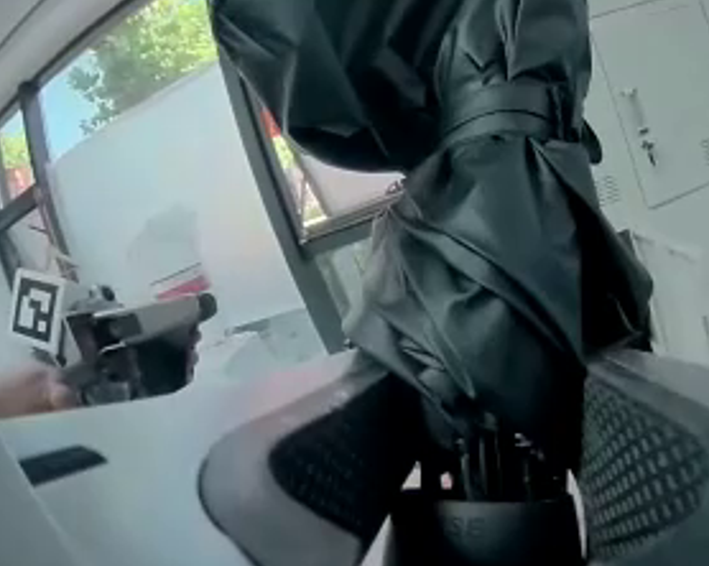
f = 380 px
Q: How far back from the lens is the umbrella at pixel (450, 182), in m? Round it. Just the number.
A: 0.10
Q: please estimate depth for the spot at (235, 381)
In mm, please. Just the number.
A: 1488
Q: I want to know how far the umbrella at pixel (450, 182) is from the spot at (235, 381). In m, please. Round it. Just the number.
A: 1.51
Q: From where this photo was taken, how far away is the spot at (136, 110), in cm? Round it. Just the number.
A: 197
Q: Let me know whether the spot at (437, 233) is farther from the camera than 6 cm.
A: Yes.
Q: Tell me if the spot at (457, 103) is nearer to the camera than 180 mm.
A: Yes.
